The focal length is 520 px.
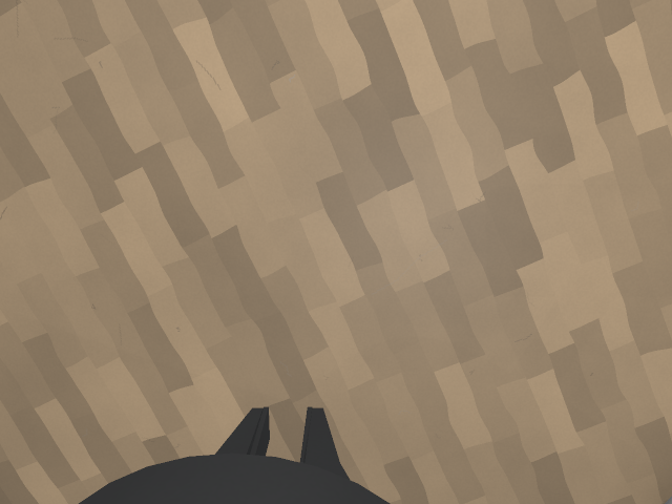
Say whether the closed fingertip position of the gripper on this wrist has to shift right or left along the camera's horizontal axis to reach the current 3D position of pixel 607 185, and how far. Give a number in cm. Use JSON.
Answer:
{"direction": "right", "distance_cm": 10.9}

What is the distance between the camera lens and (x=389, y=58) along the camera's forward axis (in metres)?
0.171

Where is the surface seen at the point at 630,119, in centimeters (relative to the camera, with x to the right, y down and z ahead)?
(9.9, -4.5, 17.4)

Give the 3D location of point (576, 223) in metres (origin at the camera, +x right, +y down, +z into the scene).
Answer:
(0.085, -0.010, 0.182)

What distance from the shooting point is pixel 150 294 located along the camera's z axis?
192 millimetres

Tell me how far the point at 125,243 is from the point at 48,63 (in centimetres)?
6.5

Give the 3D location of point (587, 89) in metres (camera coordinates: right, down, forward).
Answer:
(0.084, -0.054, 0.172)

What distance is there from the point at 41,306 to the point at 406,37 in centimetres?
16.4

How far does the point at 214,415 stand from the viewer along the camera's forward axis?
0.203 metres

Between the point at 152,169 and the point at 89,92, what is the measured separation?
3.2 cm

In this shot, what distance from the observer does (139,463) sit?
20.9cm

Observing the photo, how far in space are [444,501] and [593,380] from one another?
76mm

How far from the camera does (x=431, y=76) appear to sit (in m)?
0.172

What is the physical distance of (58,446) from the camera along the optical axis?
20.8 centimetres

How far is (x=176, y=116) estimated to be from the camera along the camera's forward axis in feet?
0.581

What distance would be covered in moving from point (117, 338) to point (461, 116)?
0.493 ft

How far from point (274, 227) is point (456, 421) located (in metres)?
0.103

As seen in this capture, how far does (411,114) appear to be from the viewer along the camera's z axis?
0.175m

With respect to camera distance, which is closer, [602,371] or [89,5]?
[89,5]

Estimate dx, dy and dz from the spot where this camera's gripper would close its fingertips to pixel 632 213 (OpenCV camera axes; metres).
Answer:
(0.119, -0.066, 0.022)

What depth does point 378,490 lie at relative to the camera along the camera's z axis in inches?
8.23

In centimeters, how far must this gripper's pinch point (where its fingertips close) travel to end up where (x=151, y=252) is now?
8.0
